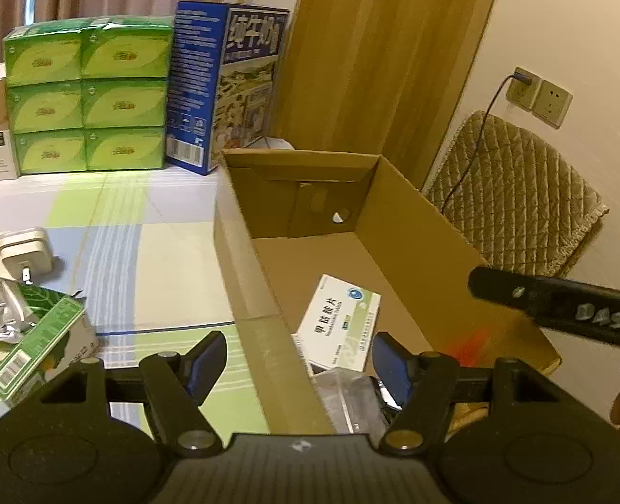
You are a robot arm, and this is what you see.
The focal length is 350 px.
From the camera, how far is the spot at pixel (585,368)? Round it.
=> 22in from the camera.
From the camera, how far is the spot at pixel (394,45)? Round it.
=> 26in from the camera.
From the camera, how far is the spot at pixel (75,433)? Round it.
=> 2in from the camera.
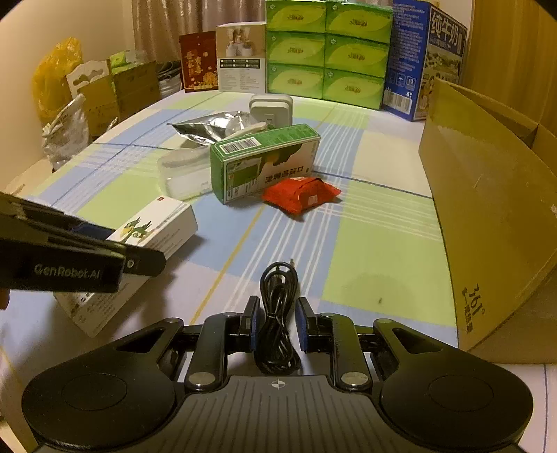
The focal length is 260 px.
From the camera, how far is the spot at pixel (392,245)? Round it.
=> 8in from the camera.
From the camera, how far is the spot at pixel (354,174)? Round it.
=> 12in from the camera.
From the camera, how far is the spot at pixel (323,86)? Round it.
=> 19in from the camera.
